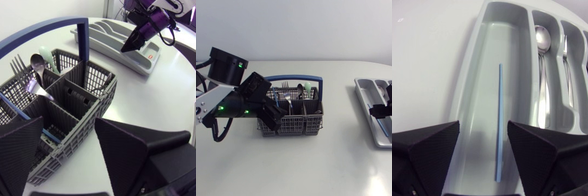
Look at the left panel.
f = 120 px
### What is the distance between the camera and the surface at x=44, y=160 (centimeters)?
12.0 cm

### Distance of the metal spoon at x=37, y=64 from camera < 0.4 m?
yes

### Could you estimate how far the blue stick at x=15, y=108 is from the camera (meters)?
0.142 m

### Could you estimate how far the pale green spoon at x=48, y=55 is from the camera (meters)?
0.228 m

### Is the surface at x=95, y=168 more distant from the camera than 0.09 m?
yes

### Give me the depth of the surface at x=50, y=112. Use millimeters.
203 mm

